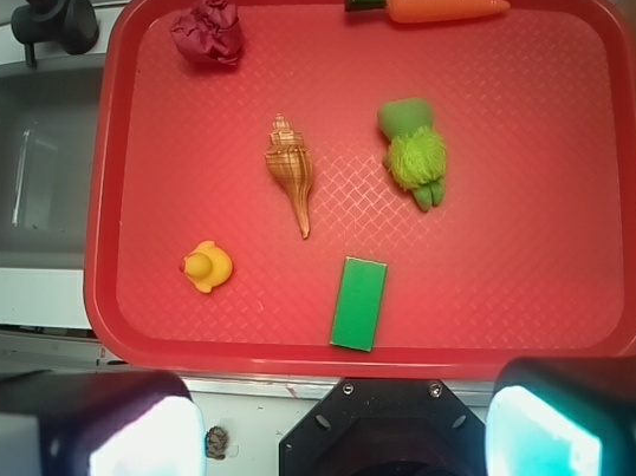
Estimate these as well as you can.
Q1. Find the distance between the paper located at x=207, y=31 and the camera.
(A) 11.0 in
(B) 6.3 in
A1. A

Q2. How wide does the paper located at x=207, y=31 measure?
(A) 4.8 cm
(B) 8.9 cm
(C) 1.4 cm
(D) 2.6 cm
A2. A

